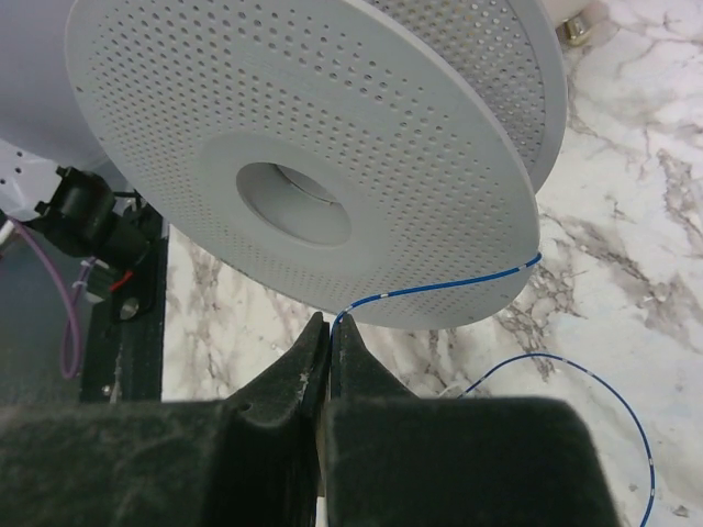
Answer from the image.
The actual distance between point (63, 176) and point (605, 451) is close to 57.4 cm.
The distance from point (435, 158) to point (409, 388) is 27.2 cm.
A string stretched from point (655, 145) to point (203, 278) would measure 48.6 cm.
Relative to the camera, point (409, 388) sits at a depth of 36.3 cm.
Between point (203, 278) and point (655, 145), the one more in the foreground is point (655, 145).
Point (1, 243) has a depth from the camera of 77.2 cm.
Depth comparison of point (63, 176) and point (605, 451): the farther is point (63, 176).
